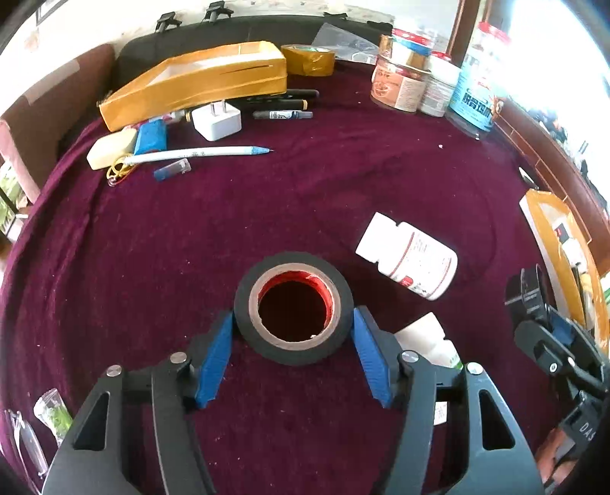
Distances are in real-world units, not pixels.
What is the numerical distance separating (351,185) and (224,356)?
157 millimetres

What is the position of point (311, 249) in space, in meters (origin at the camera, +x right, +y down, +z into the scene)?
(0.012, -0.001, 0.150)

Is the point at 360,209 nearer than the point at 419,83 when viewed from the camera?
Yes

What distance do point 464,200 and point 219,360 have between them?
0.26 metres

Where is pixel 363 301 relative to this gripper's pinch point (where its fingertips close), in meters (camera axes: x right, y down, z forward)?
(0.042, -0.004, 0.003)

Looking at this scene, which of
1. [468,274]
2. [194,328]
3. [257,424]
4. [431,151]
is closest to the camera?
[257,424]

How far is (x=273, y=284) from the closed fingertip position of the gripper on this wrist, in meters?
0.02

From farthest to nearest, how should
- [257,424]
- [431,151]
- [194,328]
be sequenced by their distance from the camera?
[431,151]
[194,328]
[257,424]

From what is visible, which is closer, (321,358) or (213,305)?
(321,358)

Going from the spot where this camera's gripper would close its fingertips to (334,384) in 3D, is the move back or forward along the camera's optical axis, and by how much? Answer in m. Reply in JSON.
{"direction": "back", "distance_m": 0.023}

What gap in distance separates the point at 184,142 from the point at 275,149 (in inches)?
3.79

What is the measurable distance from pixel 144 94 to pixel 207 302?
238 mm

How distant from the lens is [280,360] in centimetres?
10.0

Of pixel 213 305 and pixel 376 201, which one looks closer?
pixel 213 305

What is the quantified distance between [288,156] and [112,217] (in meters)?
0.16

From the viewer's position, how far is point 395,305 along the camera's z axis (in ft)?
0.44

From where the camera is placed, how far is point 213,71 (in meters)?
0.18

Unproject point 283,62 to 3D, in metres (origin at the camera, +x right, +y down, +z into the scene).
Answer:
(-0.010, -0.195, 0.187)

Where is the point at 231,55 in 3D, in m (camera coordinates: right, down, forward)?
(-0.132, -0.418, 0.362)

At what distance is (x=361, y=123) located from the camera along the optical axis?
0.803ft

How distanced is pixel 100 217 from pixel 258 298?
0.532 ft

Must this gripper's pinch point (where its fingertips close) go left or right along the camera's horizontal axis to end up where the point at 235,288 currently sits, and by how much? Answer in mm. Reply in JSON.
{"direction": "left", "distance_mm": 33}

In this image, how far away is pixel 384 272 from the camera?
0.13 meters

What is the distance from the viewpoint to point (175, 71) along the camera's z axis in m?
0.34

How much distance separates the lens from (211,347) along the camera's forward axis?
8.2 centimetres

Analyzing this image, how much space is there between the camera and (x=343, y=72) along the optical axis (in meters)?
0.37

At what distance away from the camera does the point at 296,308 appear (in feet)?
0.42
